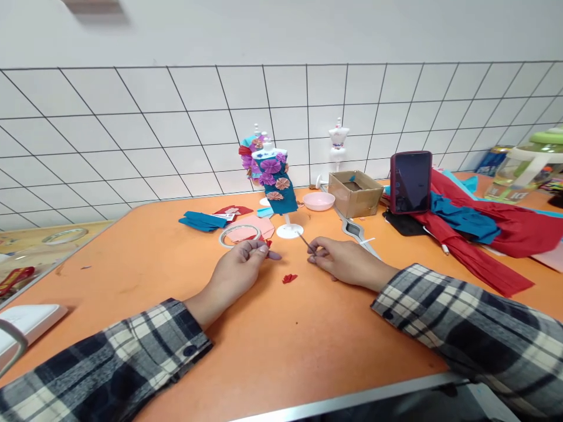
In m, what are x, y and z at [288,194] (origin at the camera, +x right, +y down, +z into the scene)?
(0.014, -0.039, 0.333)

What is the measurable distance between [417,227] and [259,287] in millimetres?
360

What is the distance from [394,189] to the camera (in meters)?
0.362

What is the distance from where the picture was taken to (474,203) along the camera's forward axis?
0.350 metres

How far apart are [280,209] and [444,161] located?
0.818 meters

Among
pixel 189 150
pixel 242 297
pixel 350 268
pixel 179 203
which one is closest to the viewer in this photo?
pixel 350 268

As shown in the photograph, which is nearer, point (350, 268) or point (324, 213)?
point (350, 268)

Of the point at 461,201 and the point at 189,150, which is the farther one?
the point at 189,150

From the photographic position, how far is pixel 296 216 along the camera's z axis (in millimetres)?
479

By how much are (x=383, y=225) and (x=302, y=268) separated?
0.781 feet

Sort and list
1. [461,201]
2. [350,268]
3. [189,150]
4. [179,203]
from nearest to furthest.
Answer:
[350,268] → [461,201] → [189,150] → [179,203]

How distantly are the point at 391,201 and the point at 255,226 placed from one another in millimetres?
318

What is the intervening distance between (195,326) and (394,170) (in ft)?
1.497

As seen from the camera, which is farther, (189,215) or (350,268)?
(189,215)

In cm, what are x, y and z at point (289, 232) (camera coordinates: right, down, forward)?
(2.0, 6.4, 41.8)

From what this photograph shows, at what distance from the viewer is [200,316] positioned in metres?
0.219

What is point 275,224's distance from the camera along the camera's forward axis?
1.498 feet

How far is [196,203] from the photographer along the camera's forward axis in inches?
24.06

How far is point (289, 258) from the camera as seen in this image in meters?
0.354

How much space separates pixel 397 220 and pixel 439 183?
0.564ft

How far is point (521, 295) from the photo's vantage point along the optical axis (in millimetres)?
218

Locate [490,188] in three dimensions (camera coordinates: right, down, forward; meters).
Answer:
(0.568, -0.080, 0.435)

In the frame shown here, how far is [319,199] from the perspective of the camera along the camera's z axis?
1.656ft
